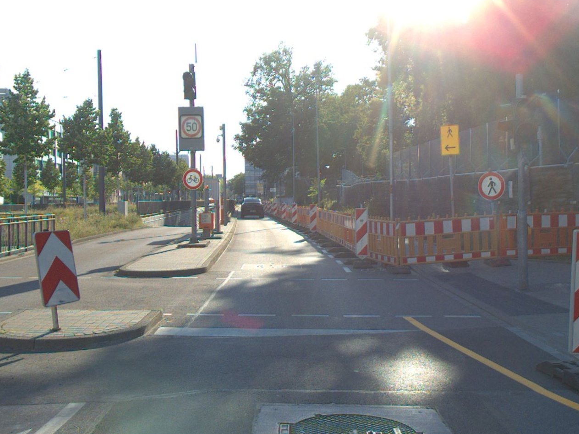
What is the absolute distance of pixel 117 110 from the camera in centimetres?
4692

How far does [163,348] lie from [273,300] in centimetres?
396

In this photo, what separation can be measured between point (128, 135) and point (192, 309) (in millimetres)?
37726

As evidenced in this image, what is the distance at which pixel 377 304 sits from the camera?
11.1 meters

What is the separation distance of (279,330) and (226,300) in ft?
8.74

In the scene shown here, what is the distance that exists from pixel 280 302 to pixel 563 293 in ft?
14.8

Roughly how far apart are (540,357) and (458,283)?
6.66 m

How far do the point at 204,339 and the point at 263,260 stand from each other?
10631 mm

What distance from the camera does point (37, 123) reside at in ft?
89.0

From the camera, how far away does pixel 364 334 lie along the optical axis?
8651 mm

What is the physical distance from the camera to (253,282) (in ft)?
45.8

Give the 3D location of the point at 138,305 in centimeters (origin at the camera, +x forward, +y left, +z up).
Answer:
(1076, 219, -122)

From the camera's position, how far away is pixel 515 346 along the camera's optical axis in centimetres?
798

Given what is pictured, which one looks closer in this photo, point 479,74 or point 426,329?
point 426,329

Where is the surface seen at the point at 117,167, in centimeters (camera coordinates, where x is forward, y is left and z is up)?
(4636, 1079, 294)

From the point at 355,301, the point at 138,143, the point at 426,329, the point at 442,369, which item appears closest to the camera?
the point at 442,369

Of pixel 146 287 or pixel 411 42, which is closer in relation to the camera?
pixel 146 287

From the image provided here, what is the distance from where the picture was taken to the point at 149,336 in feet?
27.3

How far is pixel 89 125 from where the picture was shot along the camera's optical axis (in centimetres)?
3676

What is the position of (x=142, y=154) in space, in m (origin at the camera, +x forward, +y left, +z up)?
(56.87, 11.28, 4.60)

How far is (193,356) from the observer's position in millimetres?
7300

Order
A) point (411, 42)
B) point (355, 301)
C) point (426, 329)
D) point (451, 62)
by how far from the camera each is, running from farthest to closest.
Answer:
point (411, 42) → point (451, 62) → point (355, 301) → point (426, 329)

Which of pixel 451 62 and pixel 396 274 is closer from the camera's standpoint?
pixel 396 274
